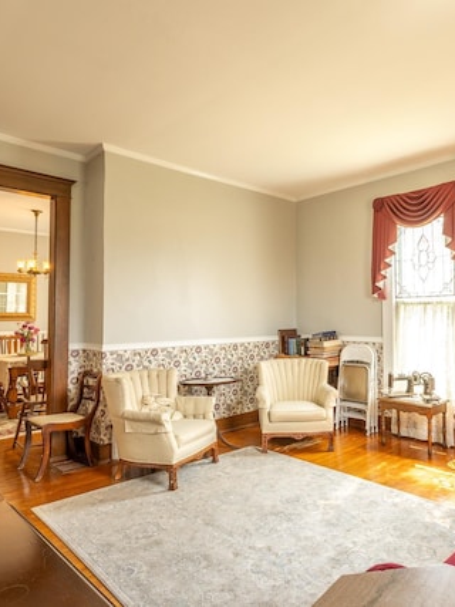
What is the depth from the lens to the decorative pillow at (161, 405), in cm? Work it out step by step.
Opposite edges: (141, 402), (182, 414)
Actual span parallel to the image plane ≈ 37.9 cm
Span in the image = sqrt((182 - 141)^2 + (414 - 402)^2) = 43 px
Focal length ≈ 430 px
Depth = focal length * actual span / span in the image = 430 * 37.9 / 43 = 379.0 cm
